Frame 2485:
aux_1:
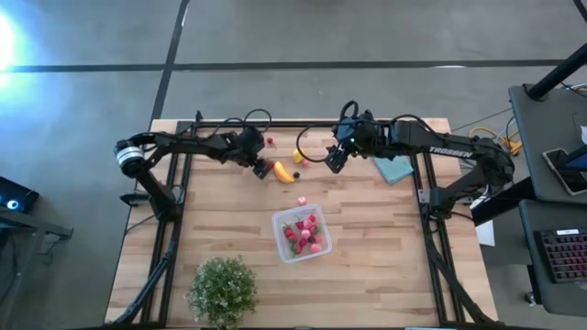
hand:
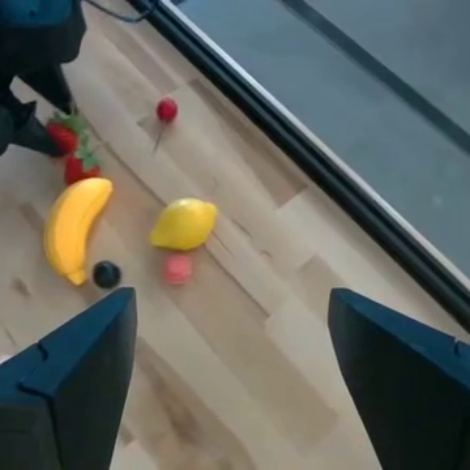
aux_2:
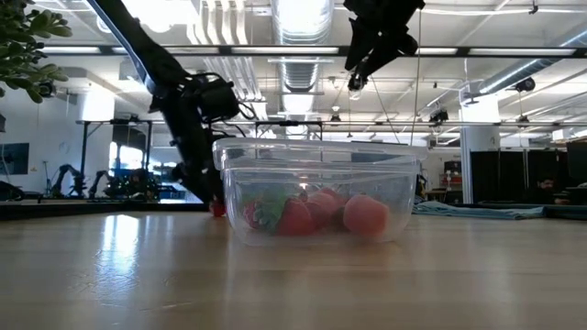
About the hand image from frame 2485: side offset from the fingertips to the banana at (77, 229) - 11.7 centimetres to the left
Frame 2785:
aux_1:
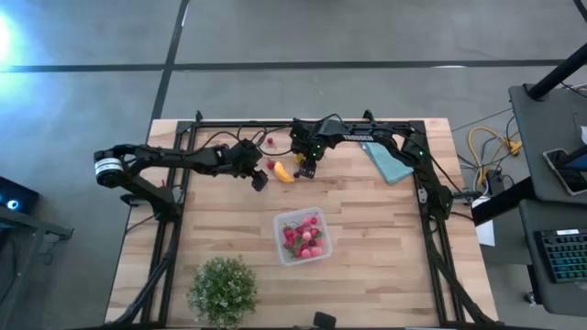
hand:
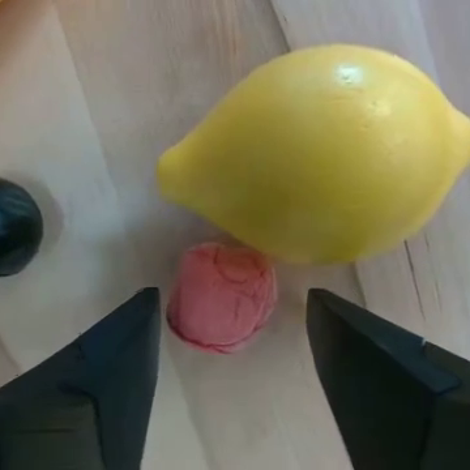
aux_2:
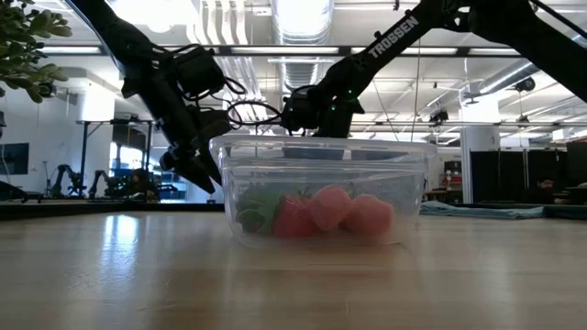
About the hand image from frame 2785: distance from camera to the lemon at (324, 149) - 7.4 centimetres
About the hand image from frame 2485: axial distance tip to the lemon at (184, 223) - 24.0 centimetres
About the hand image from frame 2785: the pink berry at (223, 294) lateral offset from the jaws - 0.6 centimetres to the left
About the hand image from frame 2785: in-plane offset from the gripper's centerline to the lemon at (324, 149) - 1.0 centimetres to the right / 4.3 centimetres up
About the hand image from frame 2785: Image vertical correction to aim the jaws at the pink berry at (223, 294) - up
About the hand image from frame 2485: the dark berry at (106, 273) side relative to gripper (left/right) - left
